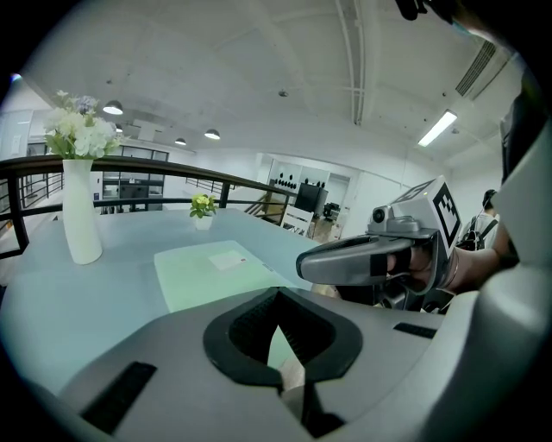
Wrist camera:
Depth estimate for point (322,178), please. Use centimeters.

514.9 cm

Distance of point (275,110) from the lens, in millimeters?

3352 mm

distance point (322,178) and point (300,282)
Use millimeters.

5540 mm

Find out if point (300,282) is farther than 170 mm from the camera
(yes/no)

Yes

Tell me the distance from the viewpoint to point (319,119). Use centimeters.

306.7 cm

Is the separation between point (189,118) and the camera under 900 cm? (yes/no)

Yes

